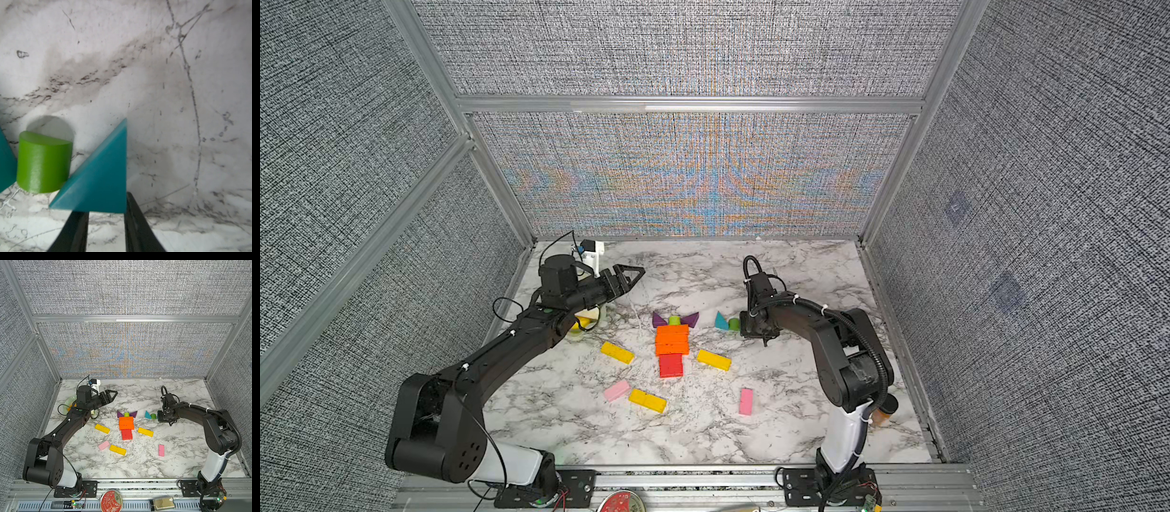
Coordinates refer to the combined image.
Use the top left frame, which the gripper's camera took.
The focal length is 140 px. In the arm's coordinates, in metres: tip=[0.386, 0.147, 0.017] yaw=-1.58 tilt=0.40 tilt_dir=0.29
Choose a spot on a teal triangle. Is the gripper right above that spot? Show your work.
Teal triangle: pixel (97, 183)
Going straight down, the gripper lands at: (108, 199)
Gap right in the image ≈ -0.002 m
Gap up in the image ≈ 0.026 m
Image right, in the arm's axes = (cos(yaw), sin(yaw)) = (cos(-1.58), sin(-1.58)) = (-0.009, -1.000)
Image up, in the arm's axes = (-sin(yaw), cos(yaw)) = (1.000, -0.009)
Move = gap right × image right + gap up × image up = -0.002 × (-0.009, -1.000) + 0.026 × (1.000, -0.009) = (0.026, 0.002) m
Target = tip + move = (0.386, 0.147) + (0.026, 0.002) = (0.412, 0.149) m
Distance to move = √(0.026² + 0.002²) = 0.026 m
Lined up (within 0.02 m)? 0.026 ≥ 0.02, so no
